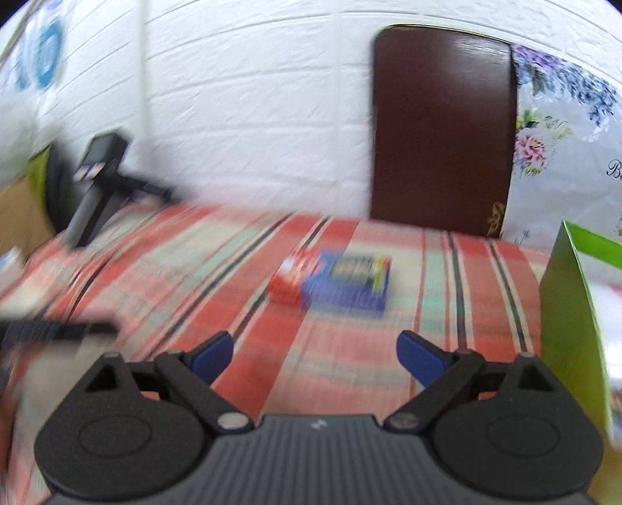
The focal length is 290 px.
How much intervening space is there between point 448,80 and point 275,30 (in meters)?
0.22

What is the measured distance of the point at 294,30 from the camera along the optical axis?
269 millimetres

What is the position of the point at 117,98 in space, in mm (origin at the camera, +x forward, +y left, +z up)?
(369, 365, 313)

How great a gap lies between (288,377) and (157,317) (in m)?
0.11

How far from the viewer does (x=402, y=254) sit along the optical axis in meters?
0.26

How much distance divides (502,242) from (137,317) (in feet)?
1.20

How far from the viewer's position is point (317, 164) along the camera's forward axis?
35.7 cm

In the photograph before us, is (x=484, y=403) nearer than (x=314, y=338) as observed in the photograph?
Yes

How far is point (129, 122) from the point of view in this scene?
390 millimetres

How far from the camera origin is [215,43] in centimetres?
29.5

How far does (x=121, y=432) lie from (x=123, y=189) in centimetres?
43.5

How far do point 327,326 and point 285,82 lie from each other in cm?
30.4

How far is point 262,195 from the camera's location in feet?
1.31

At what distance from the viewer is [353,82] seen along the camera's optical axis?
0.29 meters

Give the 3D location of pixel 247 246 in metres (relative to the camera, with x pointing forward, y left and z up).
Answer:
(0.275, 0.067, 0.022)

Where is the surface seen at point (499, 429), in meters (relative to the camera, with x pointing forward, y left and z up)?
(0.045, -0.038, -0.034)

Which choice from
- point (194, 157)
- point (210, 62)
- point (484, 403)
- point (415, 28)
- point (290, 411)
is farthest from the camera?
point (194, 157)

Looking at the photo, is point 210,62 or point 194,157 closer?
point 210,62

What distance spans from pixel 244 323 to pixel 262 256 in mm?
86

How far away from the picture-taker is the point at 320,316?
7.51 inches

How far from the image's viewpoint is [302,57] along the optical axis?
28.7 centimetres

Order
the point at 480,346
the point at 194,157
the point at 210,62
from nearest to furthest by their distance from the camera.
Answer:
the point at 480,346, the point at 210,62, the point at 194,157
